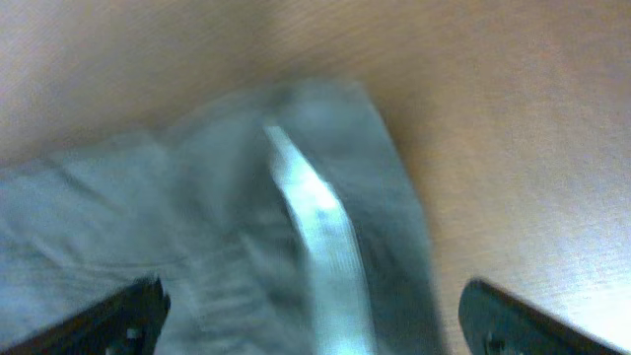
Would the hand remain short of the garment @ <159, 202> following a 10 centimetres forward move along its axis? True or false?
False
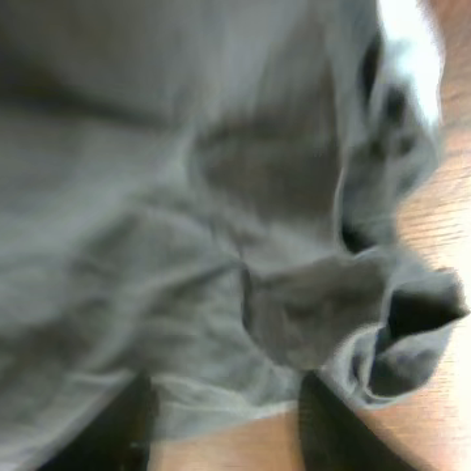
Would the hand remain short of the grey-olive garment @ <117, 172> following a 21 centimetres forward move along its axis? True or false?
False
